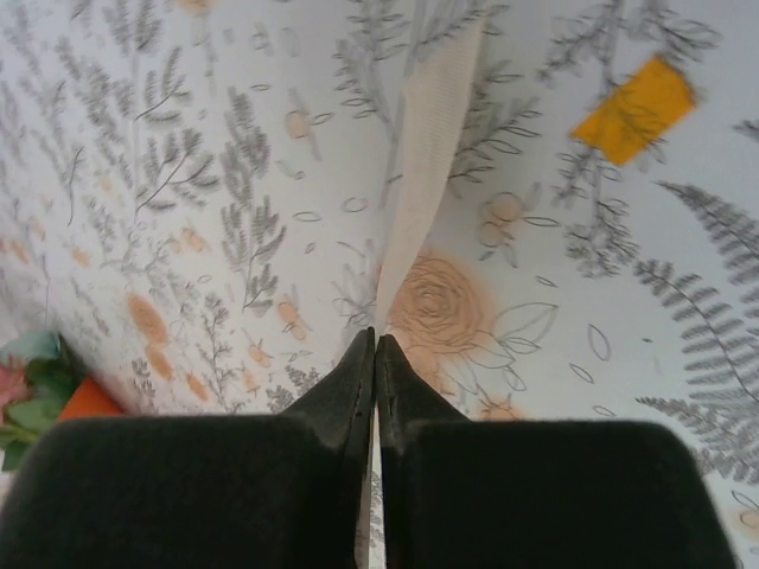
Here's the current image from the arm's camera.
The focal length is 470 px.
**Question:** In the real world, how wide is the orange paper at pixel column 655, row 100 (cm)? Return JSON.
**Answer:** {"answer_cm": 1.4}

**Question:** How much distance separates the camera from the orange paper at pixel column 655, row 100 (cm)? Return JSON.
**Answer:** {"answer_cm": 10.3}

